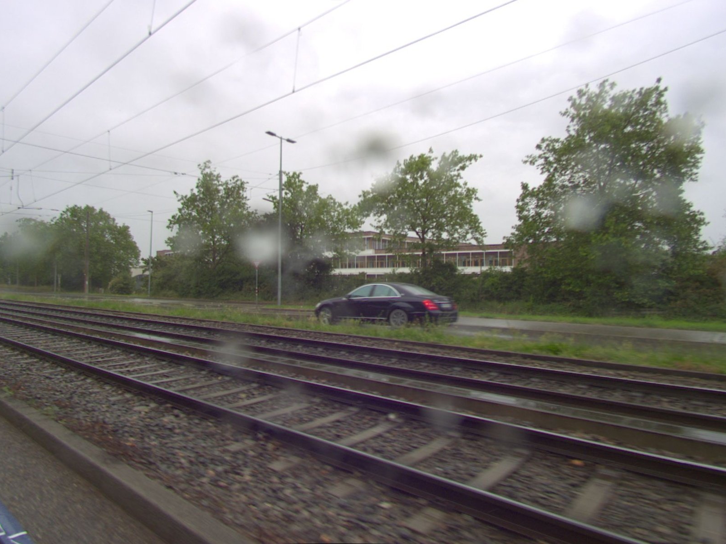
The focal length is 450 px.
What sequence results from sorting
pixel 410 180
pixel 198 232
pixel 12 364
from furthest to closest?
pixel 198 232 → pixel 410 180 → pixel 12 364

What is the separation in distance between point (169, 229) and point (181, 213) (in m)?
1.97

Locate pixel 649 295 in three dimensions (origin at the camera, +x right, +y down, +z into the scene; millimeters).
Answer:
(16091, 1285, 26392)

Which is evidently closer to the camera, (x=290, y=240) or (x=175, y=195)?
(x=290, y=240)

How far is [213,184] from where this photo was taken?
46.7 metres

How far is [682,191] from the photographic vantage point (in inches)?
993

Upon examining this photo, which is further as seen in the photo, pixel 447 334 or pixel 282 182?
pixel 282 182

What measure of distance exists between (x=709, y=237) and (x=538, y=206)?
1081 cm

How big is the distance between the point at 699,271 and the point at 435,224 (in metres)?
15.0

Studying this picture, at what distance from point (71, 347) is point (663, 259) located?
28.8 meters

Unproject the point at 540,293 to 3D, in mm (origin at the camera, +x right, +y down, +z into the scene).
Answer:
(11253, 1323, 29543)

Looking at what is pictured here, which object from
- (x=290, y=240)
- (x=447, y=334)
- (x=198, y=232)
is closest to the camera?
(x=447, y=334)

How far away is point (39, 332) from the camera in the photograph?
13.1m

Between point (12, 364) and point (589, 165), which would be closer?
point (12, 364)

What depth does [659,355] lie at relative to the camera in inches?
310

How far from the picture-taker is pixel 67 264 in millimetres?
69291

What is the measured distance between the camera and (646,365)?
7.41 meters

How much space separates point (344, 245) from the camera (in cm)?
4085

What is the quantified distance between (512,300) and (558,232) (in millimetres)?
5334

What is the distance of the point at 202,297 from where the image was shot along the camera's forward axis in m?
46.4

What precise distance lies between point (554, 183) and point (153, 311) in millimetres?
25532

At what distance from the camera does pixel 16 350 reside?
31.3 feet

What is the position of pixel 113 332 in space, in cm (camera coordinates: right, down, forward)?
(-767, 179, 1351)
